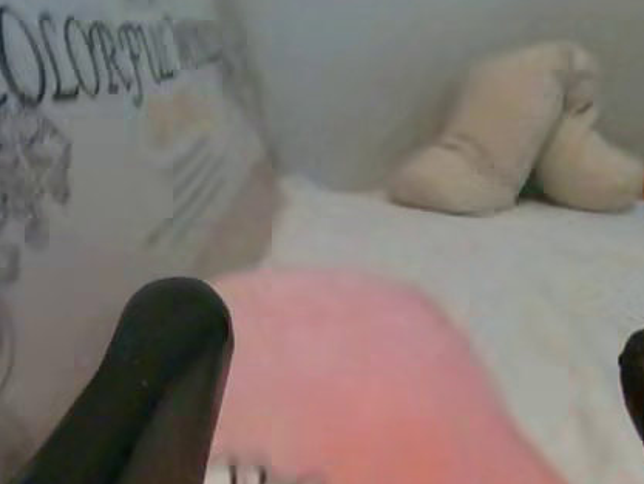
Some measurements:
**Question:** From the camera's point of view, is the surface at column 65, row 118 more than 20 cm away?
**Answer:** yes

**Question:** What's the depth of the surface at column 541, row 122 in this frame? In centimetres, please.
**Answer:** 110 cm

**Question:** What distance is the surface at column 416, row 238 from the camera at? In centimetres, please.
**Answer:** 94 cm

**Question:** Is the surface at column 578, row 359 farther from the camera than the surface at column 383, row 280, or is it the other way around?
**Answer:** the surface at column 578, row 359

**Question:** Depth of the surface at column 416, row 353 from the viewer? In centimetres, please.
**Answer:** 32 cm

